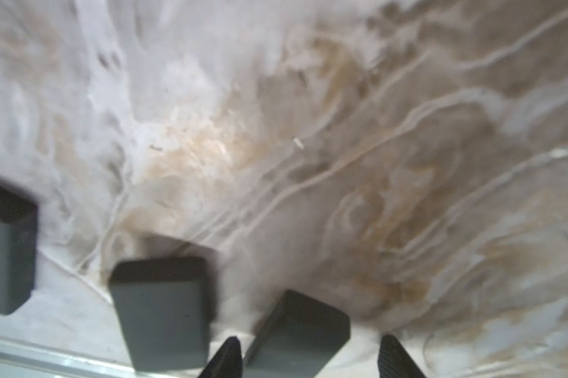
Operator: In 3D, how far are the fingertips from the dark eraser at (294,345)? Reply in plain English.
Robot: Right now, the dark eraser at (294,345) is 0.9 cm from the gripper tips.
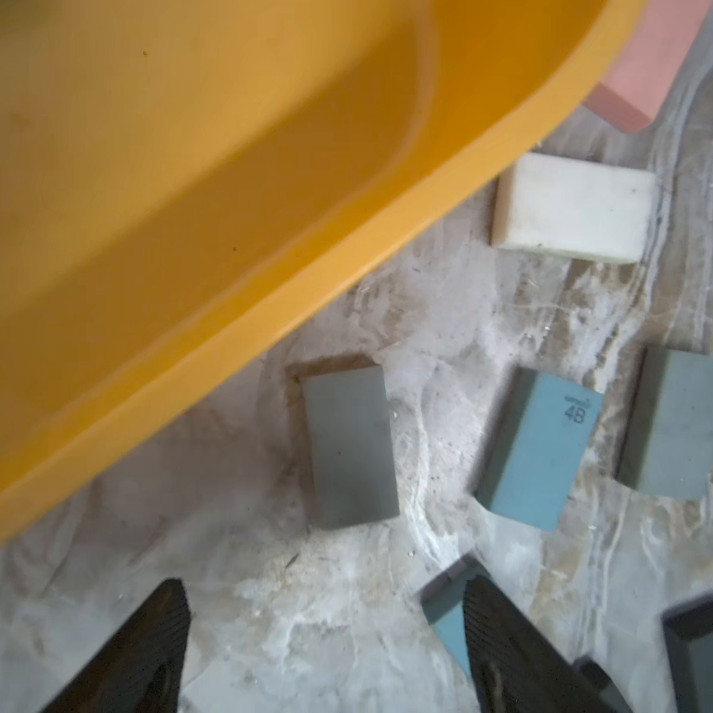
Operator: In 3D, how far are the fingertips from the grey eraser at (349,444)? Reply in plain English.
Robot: Right now, the grey eraser at (349,444) is 3.8 cm from the gripper tips.
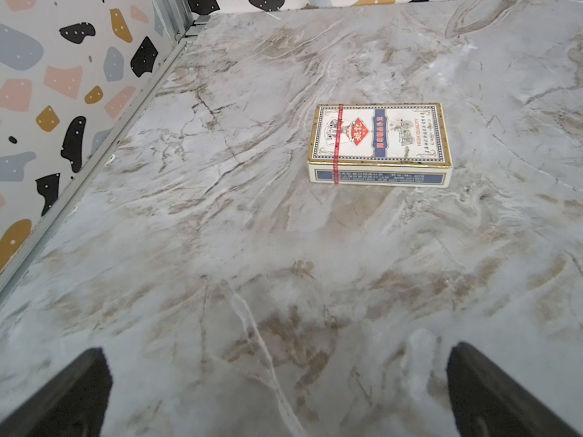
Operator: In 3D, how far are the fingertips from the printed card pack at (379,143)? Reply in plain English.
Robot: Right now, the printed card pack at (379,143) is 15.9 cm from the gripper tips.
